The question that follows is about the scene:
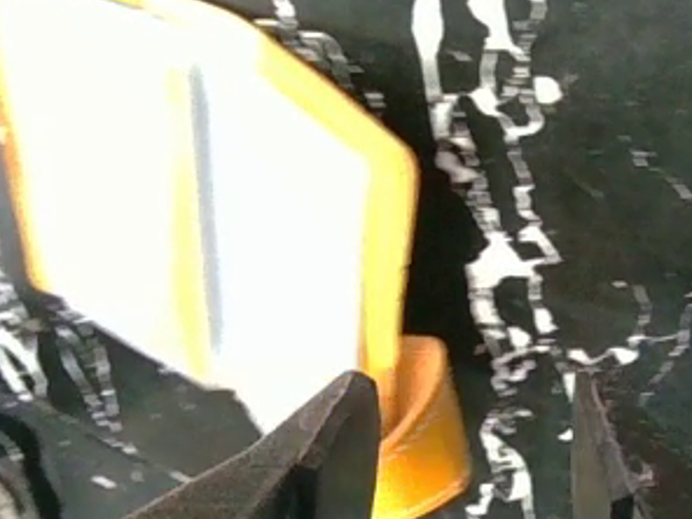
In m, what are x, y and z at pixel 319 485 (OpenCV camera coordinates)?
(-0.002, 0.024, 0.108)

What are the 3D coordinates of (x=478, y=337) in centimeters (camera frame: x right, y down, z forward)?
(2.8, 1.6, 21.0)

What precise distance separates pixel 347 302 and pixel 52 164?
4.44 inches

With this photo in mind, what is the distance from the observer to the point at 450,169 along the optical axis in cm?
19.7

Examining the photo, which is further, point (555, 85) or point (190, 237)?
point (190, 237)

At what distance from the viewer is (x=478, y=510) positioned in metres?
0.23

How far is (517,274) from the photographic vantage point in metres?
0.20

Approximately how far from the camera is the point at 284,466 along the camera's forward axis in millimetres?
104

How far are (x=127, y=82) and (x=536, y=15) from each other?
10.7 cm

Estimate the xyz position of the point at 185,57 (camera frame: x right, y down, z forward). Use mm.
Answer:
(-32, -42, 222)

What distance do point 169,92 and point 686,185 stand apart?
0.12 metres

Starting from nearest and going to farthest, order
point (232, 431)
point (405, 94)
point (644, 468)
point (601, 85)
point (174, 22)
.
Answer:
point (644, 468) → point (601, 85) → point (405, 94) → point (174, 22) → point (232, 431)

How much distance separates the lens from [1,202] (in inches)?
12.94

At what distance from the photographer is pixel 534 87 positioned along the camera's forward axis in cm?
17.6

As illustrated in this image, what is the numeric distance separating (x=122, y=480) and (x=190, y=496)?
0.28m

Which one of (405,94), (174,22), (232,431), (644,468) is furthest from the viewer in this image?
(232,431)

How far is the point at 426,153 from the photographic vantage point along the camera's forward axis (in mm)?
200

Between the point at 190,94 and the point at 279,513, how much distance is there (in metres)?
0.15

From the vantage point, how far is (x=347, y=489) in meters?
0.13

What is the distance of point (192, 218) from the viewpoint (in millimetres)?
240

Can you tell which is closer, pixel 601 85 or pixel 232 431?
pixel 601 85

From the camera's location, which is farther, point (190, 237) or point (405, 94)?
point (190, 237)
